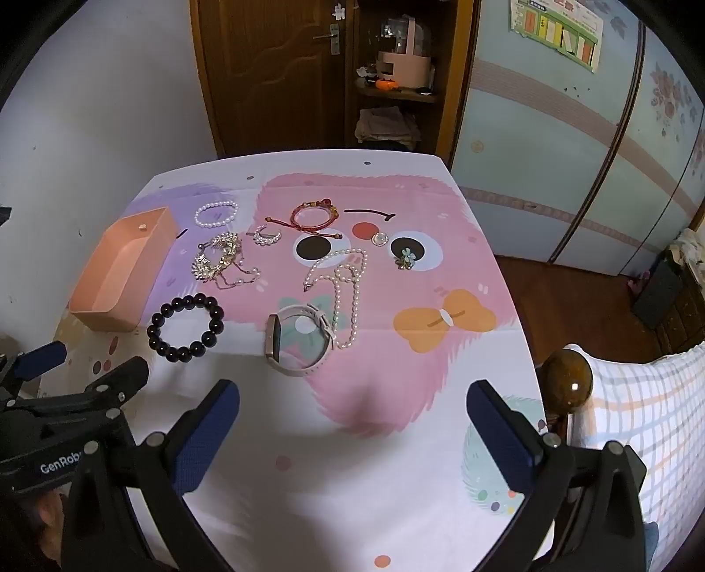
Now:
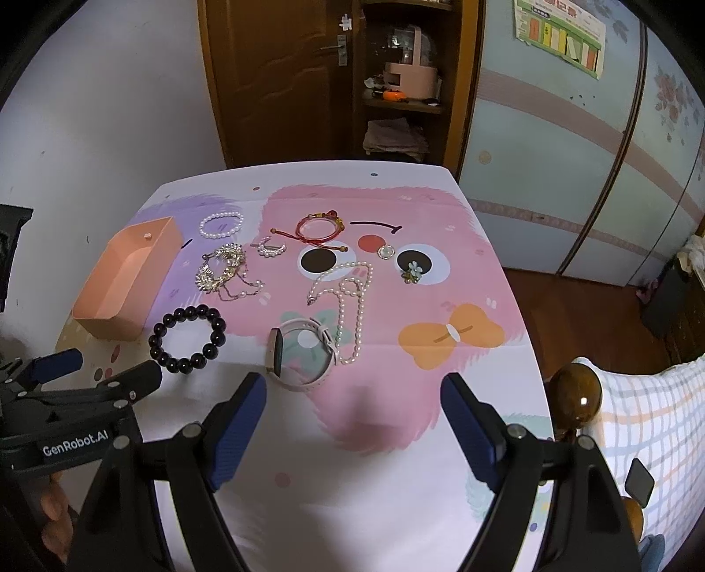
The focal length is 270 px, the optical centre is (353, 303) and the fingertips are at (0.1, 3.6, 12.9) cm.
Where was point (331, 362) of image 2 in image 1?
[329, 347]
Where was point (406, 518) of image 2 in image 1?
[403, 500]
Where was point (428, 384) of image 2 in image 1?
[423, 367]
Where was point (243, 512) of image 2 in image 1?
[235, 499]
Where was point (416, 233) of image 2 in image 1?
[409, 221]
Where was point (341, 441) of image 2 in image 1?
[340, 424]
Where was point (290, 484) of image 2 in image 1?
[290, 467]
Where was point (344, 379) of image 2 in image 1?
[341, 363]
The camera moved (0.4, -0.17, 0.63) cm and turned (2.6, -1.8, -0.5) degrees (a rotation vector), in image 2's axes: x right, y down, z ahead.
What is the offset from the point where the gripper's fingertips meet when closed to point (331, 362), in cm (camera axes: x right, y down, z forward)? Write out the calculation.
In image 1: (329, 347)
Lens distortion: small
Without the rotation = (329, 347) rotated by (-2.6, 1.8, 0.5) degrees = (337, 359)
Disparity in x = 337 − 331 = 6 px, too small to triangulate
Depth ≈ 21.8 cm
Right of the camera = (x − centre x) × depth / focal length = (331 − 353) × 21.8 / 270 = -1.8 cm
Down from the camera = (y − centre y) × depth / focal length = (362 − 303) × 21.8 / 270 = 4.8 cm
From the fingertips = (right, down, depth) − fingertips = (-1.8, 4.8, 21.8) − (0.1, 3.6, 12.9) = (-1.9, 1.2, 8.9) cm
Is that point where the fingertips would close? no
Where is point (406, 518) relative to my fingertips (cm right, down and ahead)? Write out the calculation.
In image 1: (403, 500)
Lens distortion: too large to triangulate
Depth ≈ 15.2 cm
Right of the camera ≈ 4.0 cm
Down from the camera ≈ 16.2 cm
From the fingertips = (right, down, depth) − fingertips = (4.0, 16.2, 15.2) − (0.1, 3.6, 12.9) = (3.9, 12.6, 2.3) cm
Is that point where the fingertips would close? no
